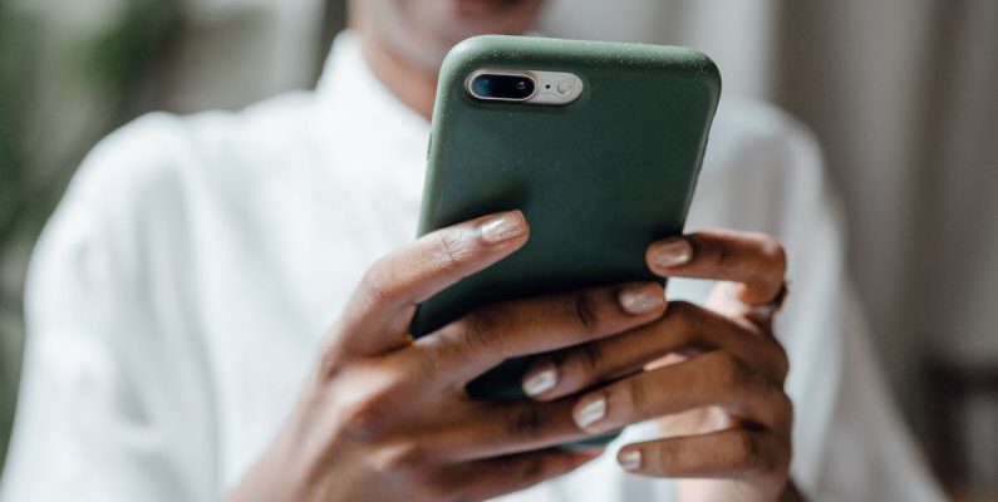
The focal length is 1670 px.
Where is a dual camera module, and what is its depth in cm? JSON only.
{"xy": [524, 87], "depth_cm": 47.3}
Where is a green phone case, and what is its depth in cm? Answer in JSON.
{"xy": [565, 168], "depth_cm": 49.7}
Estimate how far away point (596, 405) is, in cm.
53.5
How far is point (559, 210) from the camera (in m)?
0.509
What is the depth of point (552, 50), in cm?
46.5
